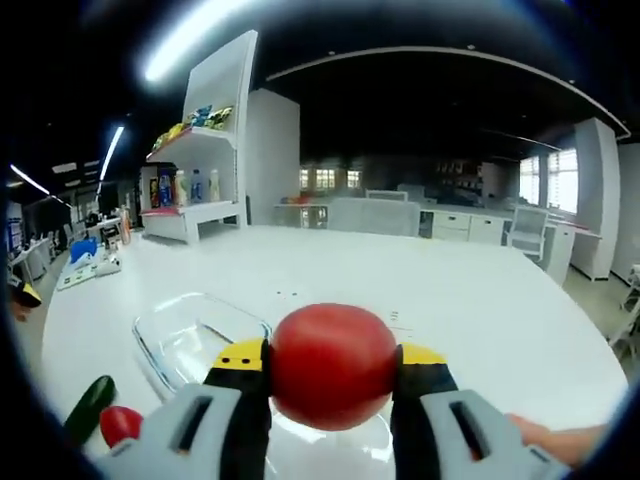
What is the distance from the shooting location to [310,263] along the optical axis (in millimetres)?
592

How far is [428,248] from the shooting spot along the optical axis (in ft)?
2.301

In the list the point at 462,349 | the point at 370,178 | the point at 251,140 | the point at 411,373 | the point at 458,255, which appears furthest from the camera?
the point at 370,178

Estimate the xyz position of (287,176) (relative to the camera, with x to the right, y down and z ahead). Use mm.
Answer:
(-727, -1084, 3381)

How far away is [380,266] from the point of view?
55.7cm

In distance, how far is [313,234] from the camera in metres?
0.954

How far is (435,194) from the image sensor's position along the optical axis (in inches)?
129.88

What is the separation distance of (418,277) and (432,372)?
1.460ft

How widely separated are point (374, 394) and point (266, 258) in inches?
23.81

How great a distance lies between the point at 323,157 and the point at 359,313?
4.009 m

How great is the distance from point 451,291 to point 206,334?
1.579ft

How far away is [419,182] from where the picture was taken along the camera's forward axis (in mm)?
3356

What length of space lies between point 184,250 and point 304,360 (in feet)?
2.870

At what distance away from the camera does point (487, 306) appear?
1.038ft

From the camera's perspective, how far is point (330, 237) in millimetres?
883

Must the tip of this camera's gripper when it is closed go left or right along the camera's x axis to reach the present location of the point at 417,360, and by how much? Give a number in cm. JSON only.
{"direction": "right", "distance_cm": 2.8}

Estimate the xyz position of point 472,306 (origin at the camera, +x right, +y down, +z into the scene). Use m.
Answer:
(0.276, 0.128, 0.328)

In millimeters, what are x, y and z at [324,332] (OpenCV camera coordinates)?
(-3, 38, 81)

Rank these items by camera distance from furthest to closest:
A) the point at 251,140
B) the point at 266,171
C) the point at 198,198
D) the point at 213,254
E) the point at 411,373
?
the point at 266,171 > the point at 251,140 > the point at 198,198 > the point at 213,254 > the point at 411,373

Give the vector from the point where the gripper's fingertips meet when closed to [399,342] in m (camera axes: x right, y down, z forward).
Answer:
(0.088, 0.091, 0.139)

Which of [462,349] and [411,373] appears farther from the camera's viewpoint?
[462,349]

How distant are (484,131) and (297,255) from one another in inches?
162.81

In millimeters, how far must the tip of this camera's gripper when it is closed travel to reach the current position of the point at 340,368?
57

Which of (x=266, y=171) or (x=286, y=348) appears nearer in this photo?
(x=286, y=348)

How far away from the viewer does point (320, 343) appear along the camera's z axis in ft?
0.253

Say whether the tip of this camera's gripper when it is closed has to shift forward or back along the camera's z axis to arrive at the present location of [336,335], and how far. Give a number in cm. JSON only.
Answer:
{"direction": "back", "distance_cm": 4.7}

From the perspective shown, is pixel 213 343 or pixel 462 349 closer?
pixel 462 349
